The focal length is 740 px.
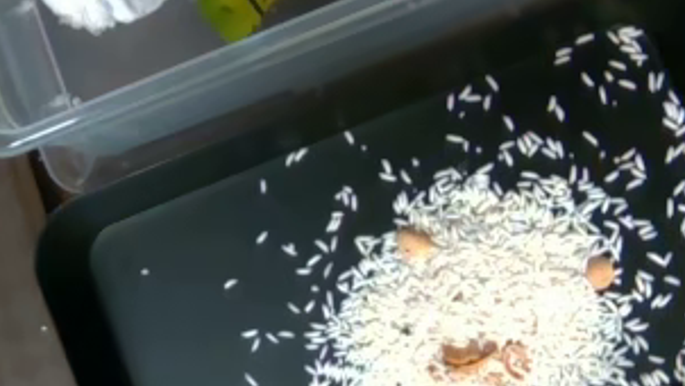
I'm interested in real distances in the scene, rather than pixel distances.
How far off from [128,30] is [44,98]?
4.7 centimetres

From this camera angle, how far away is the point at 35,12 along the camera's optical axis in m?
0.310

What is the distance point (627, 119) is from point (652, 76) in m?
0.019

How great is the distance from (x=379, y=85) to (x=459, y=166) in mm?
47

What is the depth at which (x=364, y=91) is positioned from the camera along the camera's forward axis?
1.005 ft

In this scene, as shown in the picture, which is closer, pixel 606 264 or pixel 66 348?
pixel 66 348

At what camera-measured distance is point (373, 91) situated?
0.308 m

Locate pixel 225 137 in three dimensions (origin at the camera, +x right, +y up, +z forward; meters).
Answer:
(-0.048, 0.023, 0.299)

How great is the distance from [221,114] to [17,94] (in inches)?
3.29

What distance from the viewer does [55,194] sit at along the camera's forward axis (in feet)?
1.012

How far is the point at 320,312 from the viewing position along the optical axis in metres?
0.308

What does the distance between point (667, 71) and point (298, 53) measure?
168mm

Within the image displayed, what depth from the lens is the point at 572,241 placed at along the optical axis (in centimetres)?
31.4

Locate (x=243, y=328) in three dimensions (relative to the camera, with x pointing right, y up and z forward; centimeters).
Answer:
(-4.2, -5.7, 30.6)

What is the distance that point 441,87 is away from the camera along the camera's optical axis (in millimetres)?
317

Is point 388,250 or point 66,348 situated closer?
point 66,348

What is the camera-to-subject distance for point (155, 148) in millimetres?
305

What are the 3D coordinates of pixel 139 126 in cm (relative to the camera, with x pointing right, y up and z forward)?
(-7.5, 2.5, 26.8)

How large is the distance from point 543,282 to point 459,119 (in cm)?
7.4

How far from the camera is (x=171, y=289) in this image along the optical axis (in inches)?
12.07

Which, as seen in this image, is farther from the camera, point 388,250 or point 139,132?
point 388,250
